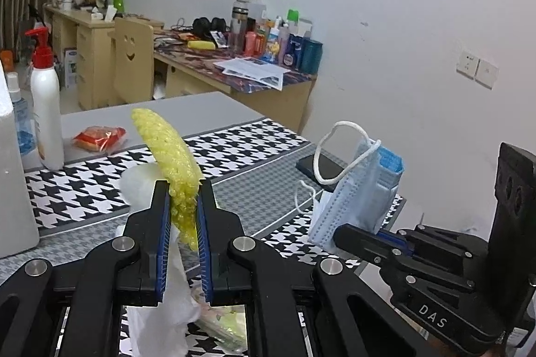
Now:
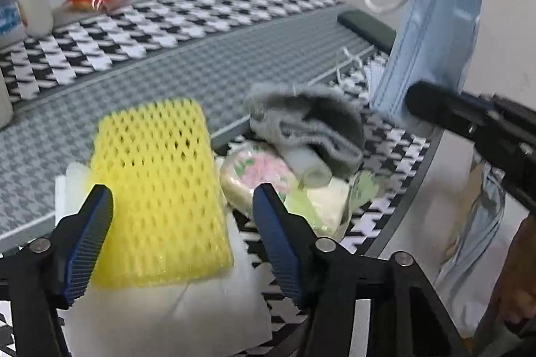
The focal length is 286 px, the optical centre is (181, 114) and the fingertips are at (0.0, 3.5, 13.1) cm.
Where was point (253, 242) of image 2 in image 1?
[201, 340]
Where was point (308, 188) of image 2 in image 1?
[237, 312]
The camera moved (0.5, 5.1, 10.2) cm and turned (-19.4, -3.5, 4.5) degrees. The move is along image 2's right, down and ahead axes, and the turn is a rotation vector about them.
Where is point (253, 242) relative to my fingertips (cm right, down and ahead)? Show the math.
Same point in image 1: (201, 340)
Lens distortion: too large to triangulate
Estimated depth ~ 13.9 cm
Right of the camera ~ 3.8 cm
Down from the camera ~ 6.8 cm
Offset = (right, down, depth) - fingertips = (3.8, 6.8, 13.9) - (0.0, 3.5, 13.1) = (3.8, 3.3, 0.8) cm
Would the fingertips close on that exact spot? no
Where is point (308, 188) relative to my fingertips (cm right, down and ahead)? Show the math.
Same point in image 1: (237, 312)
Lens distortion: too large to triangulate
Estimated depth ~ 13.9 cm
Right of the camera ~ 6.8 cm
Down from the camera ~ 3.9 cm
Offset = (right, down, depth) - fingertips = (6.8, 3.9, 13.9) - (0.0, 3.5, 13.1) = (6.8, 0.4, 0.8) cm
Would the fingertips close on that exact spot? no
